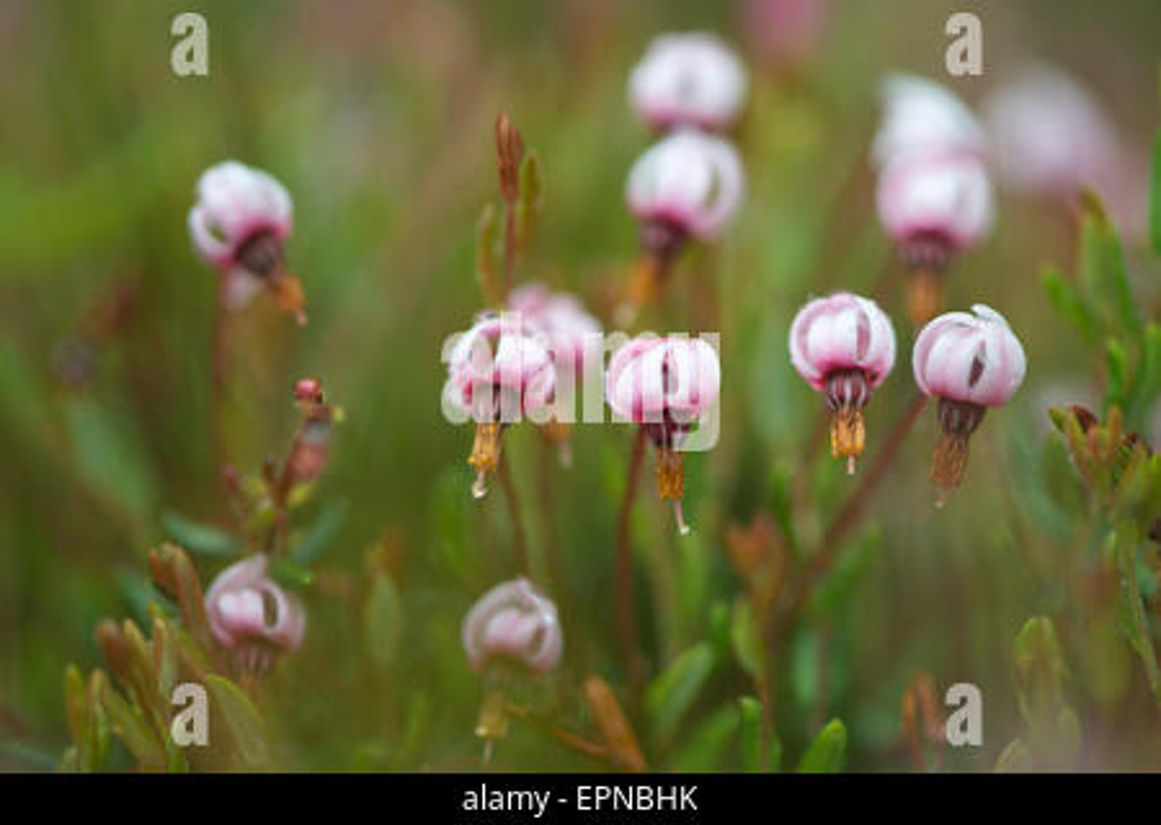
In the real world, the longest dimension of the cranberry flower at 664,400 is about 1.1 cm.
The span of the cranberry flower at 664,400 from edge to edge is 0.6 cm.
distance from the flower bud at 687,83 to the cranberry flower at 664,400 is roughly 3.4 cm
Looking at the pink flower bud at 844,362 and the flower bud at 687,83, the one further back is the flower bud.
